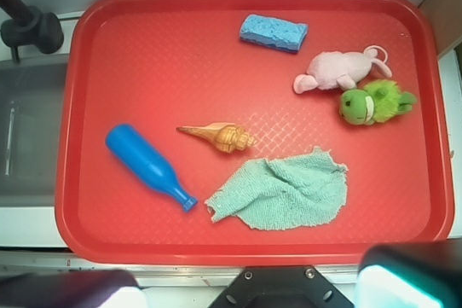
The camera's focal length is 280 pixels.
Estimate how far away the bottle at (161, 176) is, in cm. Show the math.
Real span ≈ 11.4 cm
Opposite edges: (111, 130), (192, 206)
Span in pixels = √((192 - 111)² + (206 - 130)²) = 111 px
Depth = focal length × real span / span in pixels = 280 × 11.4 / 111 = 28.8 cm
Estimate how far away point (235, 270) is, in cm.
28.2
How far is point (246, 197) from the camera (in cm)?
28.2
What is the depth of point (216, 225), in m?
0.290
